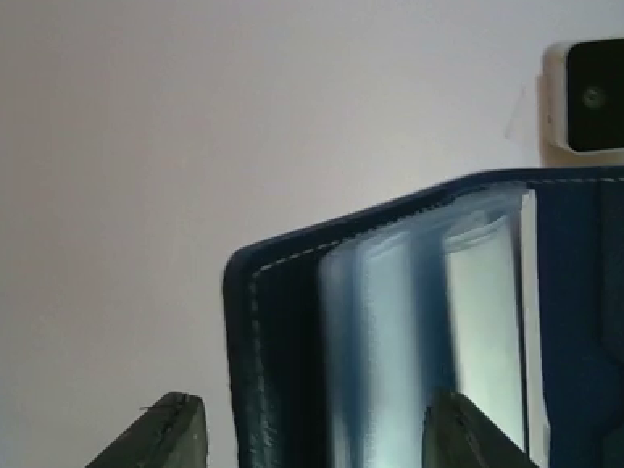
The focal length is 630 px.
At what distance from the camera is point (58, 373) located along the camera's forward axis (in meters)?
0.695

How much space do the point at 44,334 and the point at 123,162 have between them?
205mm

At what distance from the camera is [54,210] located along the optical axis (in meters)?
0.671

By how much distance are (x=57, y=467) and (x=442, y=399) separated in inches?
28.53

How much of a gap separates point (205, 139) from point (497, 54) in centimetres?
36.4

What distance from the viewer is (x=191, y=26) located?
679 millimetres

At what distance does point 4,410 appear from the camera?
0.685 m

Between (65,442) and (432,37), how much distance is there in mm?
623

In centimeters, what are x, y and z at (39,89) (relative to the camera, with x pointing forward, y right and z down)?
(65.3, -28.6, -15.2)

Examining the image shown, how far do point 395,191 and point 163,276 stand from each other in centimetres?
28.7

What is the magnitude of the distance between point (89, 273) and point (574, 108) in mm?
575

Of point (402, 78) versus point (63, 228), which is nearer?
point (63, 228)

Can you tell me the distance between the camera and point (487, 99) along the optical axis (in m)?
0.758

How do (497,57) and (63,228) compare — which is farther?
(497,57)

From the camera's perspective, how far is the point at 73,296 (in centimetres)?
68.8

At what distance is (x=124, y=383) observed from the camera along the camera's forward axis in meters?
0.715

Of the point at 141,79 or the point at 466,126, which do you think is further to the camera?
the point at 466,126

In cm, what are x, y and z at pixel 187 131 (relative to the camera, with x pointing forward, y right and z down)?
(69.3, -13.7, -11.3)

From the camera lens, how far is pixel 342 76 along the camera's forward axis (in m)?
0.720

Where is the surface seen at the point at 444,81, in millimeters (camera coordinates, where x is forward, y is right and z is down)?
(745, 158, -182)

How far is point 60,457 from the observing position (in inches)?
27.91
